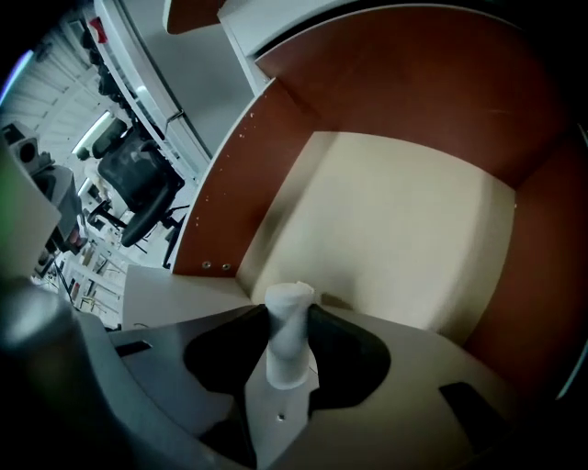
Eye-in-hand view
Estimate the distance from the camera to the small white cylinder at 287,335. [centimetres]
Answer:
Around 9.4 centimeters
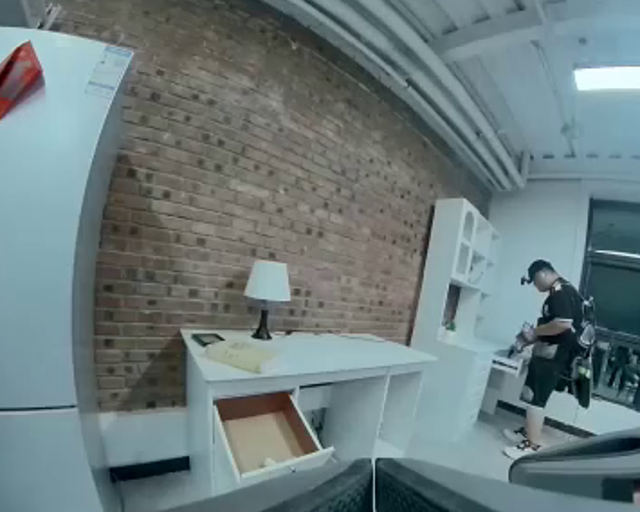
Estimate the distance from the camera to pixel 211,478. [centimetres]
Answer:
Around 72.0 centimeters
